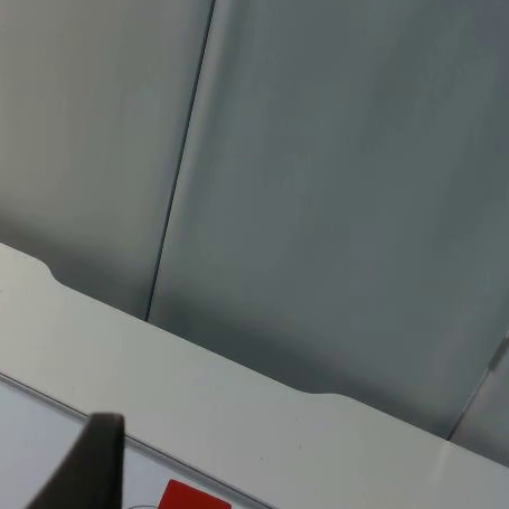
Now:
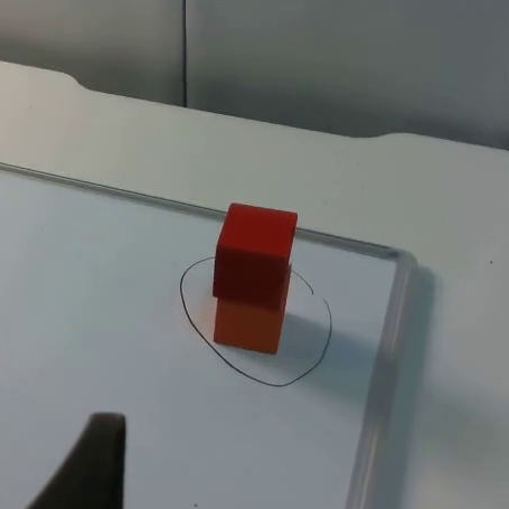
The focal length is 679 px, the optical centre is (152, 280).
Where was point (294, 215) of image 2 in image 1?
[228, 505]
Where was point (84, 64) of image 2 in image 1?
[62, 254]
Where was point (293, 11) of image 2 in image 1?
[262, 264]
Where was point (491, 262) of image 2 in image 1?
out of view
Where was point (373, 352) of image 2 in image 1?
out of view
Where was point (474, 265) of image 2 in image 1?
out of view
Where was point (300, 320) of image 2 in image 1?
out of view
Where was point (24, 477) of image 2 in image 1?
out of view
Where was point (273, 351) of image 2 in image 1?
out of view
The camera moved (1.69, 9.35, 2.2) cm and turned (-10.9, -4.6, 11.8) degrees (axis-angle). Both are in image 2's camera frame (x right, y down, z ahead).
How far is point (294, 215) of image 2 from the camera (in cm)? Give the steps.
Same point in image 1: (228, 505)
Lens distortion: small
Corrected for the turn = (228, 505) rotated by (10.9, 4.6, -11.8) degrees = (310, 347)
Shift in y = 347 - 215 = 132 px
Pixels from centre = 347 - 280 = 67 px
Depth = (focal length * move down - pixels from centre * move ahead) / shift = (679 * 9.35 - 67 * 2.2) / 132 = (6348.65 - 147.4) / 132 = 6201.25 / 132 = 47.0 cm
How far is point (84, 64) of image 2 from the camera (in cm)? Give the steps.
Same point in image 1: (62, 254)
Lens distortion: small
Corrected for the turn = (62, 254) rotated by (10.9, 4.6, -11.8) degrees = (98, 138)
Shift in y = 138 - 64 = 74 px
Pixels from centre = 138 - 280 = -142 px
Depth = (focal length * move down - pixels from centre * move ahead) / shift = (679 * 9.35 - (-142) * 2.2) / 74 = (6348.65 - (-312.4)) / 74 = 6661.05 / 74 = 90.0 cm
